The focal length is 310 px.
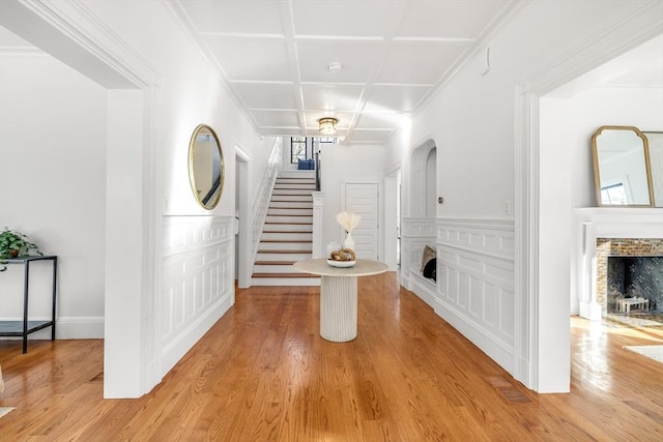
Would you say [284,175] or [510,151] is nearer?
[510,151]

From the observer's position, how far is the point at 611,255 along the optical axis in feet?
12.2

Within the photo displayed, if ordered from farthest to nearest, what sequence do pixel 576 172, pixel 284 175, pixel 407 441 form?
pixel 284 175 > pixel 576 172 > pixel 407 441

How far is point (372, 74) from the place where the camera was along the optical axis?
3285mm

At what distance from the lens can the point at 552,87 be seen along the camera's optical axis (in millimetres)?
2000

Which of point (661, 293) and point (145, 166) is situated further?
point (661, 293)

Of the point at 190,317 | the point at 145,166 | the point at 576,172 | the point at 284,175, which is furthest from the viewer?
the point at 284,175

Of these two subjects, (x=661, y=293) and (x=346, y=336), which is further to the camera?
(x=661, y=293)

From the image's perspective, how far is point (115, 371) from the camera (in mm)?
2037

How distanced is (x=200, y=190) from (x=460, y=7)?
8.73 ft

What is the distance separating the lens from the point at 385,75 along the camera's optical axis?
131 inches

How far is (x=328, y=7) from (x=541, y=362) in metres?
2.93

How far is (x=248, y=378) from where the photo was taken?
2.28 meters

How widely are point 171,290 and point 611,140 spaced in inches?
199

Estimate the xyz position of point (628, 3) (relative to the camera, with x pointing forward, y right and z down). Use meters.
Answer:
(1.50, 1.44, -1.05)

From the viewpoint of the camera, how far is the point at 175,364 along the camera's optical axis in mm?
2492

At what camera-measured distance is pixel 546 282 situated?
83.7 inches

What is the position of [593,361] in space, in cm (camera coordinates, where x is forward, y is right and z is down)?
(257, 217, 117)

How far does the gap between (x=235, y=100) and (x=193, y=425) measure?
11.9 feet

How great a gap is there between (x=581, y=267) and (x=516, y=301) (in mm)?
2188

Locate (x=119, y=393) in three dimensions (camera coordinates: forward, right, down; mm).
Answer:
(2037, -1395, 1139)

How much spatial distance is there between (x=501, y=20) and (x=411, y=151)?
96.8 inches

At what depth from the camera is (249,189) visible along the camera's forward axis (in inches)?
201
